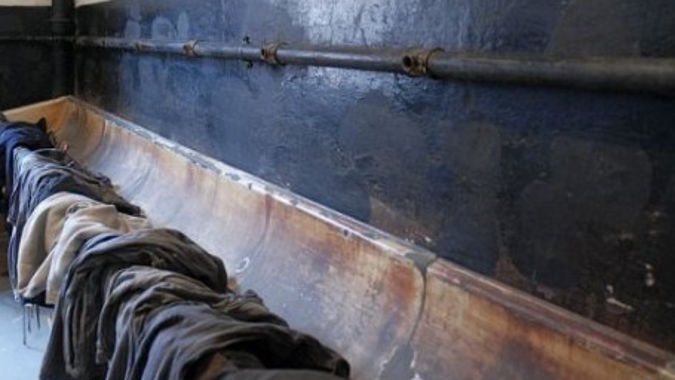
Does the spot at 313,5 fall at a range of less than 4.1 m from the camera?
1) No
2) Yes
2

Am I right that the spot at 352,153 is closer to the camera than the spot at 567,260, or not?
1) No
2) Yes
1

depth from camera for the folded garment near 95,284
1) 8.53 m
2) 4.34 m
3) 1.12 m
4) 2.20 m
4

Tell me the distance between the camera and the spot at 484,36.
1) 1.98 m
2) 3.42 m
1

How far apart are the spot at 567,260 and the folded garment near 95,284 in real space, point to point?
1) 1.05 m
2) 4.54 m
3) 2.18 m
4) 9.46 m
1

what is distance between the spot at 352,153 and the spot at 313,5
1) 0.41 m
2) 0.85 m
1

